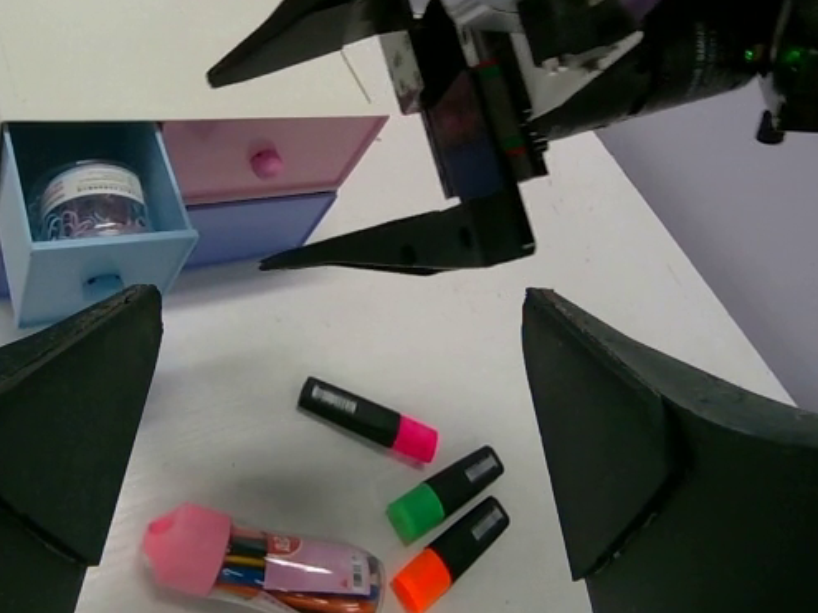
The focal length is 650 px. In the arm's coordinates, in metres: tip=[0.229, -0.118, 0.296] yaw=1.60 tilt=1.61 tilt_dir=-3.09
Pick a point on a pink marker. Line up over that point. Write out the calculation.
Pink marker: pixel (394, 430)
Going straight down, the gripper lands at: (108, 585)
Gap right in the picture ≈ 0.164 m
Gap up in the picture ≈ 0.114 m
Picture right, in the arm's axes = (cos(yaw), sin(yaw)) = (cos(1.60), sin(1.60)) = (-0.029, 1.000)
Picture up, in the arm's axes = (-sin(yaw), cos(yaw)) = (-1.000, -0.029)
Move = gap right · picture right + gap up · picture up = 0.164 · (-0.029, 1.000) + 0.114 · (-1.000, -0.029) = (-0.119, 0.161) m
New position = tip + move = (0.229, -0.118) + (-0.119, 0.161) = (0.110, 0.043) m
Length of the move = √((-0.119)² + 0.161²) = 0.200 m
Lined up before moving (within 0.02 m)? 0.200 ≥ 0.02, so no
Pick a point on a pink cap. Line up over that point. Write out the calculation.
Pink cap: pixel (184, 544)
Going straight down, the gripper lands at: (108, 585)
Gap right in the picture ≈ 0.028 m
Gap up in the picture ≈ 0.015 m
Picture right, in the arm's axes = (cos(yaw), sin(yaw)) = (cos(1.60), sin(1.60)) = (-0.029, 1.000)
Picture up, in the arm's axes = (-sin(yaw), cos(yaw)) = (-1.000, -0.029)
Move = gap right · picture right + gap up · picture up = 0.028 · (-0.029, 1.000) + 0.015 · (-1.000, -0.029) = (-0.016, 0.028) m
New position = tip + move = (0.229, -0.118) + (-0.016, 0.028) = (0.213, -0.090) m
Length of the move = √((-0.016)² + 0.028²) = 0.032 m
Lined up before moving (within 0.02 m)? 0.032 ≥ 0.02, so no
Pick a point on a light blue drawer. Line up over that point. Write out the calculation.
Light blue drawer: pixel (55, 280)
Going straight down, the gripper lands at: (108, 585)
Gap right in the picture ≈ -0.071 m
Gap up in the picture ≈ 0.091 m
Picture right, in the arm's axes = (cos(yaw), sin(yaw)) = (cos(1.60), sin(1.60)) = (-0.029, 1.000)
Picture up, in the arm's axes = (-sin(yaw), cos(yaw)) = (-1.000, -0.029)
Move = gap right · picture right + gap up · picture up = -0.071 · (-0.029, 1.000) + 0.091 · (-1.000, -0.029) = (-0.089, -0.074) m
New position = tip + move = (0.229, -0.118) + (-0.089, -0.074) = (0.140, -0.192) m
Length of the move = √((-0.089)² + (-0.074)²) = 0.116 m
Lined up before moving (within 0.02 m)? 0.116 ≥ 0.02, so no
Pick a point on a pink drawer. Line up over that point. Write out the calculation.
Pink drawer: pixel (243, 157)
Going straight down, the gripper lands at: (108, 585)
Gap right in the picture ≈ 0.003 m
Gap up in the picture ≈ 0.213 m
Picture right, in the arm's axes = (cos(yaw), sin(yaw)) = (cos(1.60), sin(1.60)) = (-0.029, 1.000)
Picture up, in the arm's axes = (-sin(yaw), cos(yaw)) = (-1.000, -0.029)
Move = gap right · picture right + gap up · picture up = 0.003 · (-0.029, 1.000) + 0.213 · (-1.000, -0.029) = (-0.213, -0.003) m
New position = tip + move = (0.229, -0.118) + (-0.213, -0.003) = (0.016, -0.121) m
Length of the move = √((-0.213)² + (-0.003)²) = 0.213 m
Lined up before moving (within 0.02 m)? 0.213 ≥ 0.02, so no
